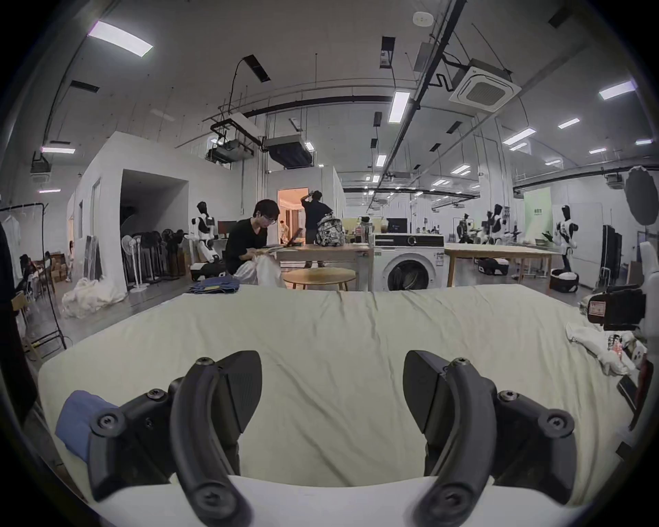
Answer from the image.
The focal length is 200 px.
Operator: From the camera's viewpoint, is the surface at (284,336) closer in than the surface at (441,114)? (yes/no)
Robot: Yes.
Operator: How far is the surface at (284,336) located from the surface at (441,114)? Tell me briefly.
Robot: 811.0 centimeters
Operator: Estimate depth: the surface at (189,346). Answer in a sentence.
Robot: It's about 41.8 centimeters away.
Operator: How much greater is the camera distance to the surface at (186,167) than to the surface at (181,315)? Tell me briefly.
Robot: Close to 306.8 centimeters.
